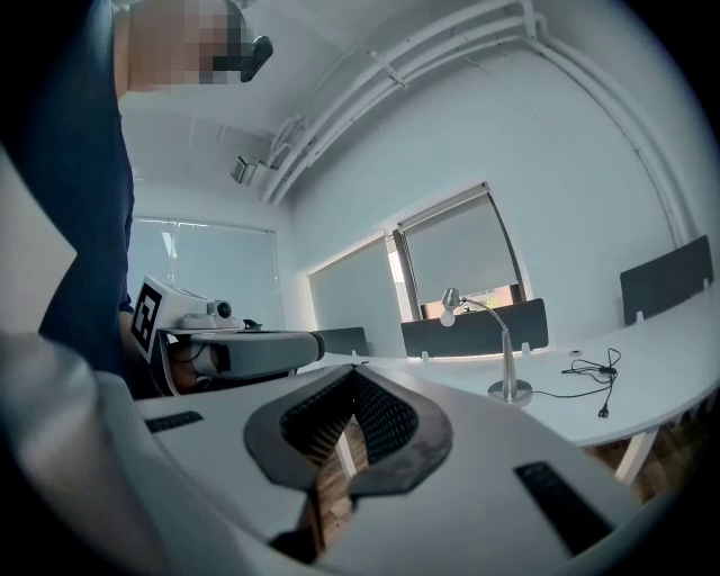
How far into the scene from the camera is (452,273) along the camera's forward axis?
43.58 inches

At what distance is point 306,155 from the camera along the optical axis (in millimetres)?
1491

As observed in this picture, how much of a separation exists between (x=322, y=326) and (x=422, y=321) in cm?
139.5

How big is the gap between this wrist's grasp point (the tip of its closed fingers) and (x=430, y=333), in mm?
987

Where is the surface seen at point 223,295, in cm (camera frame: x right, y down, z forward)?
(-148.9, 10.7, 157.4)

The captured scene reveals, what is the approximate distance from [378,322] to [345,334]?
31.2cm

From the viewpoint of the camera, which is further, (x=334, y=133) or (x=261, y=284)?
(x=261, y=284)

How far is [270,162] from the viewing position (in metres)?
1.660

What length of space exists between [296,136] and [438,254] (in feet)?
5.950

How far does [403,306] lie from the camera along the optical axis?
4.464ft

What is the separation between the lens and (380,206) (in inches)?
50.10

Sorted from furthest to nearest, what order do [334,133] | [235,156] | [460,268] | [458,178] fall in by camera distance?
[235,156] → [334,133] → [460,268] → [458,178]

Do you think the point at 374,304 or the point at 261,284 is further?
the point at 261,284

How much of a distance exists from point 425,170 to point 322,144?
1.085 m

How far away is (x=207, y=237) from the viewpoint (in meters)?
1.530

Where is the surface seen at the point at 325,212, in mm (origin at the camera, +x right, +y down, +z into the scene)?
(-364, -805, 1755)

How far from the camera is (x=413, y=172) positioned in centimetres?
107.3

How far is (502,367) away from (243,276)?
236.8 cm

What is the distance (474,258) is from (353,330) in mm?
1074

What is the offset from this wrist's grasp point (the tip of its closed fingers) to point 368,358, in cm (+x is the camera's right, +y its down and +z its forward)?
(8.3, 53.3, 119.5)

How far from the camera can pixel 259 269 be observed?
1895 mm

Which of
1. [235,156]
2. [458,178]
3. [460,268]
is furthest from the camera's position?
[235,156]

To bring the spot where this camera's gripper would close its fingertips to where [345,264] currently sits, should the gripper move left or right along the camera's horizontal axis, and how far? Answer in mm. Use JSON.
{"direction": "left", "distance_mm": 129}

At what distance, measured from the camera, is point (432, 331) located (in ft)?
3.120

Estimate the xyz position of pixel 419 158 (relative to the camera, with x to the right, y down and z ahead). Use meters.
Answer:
(0.439, -0.934, 1.034)

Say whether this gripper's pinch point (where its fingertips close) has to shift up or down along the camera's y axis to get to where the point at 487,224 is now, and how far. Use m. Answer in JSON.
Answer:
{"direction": "up", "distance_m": 0.459}
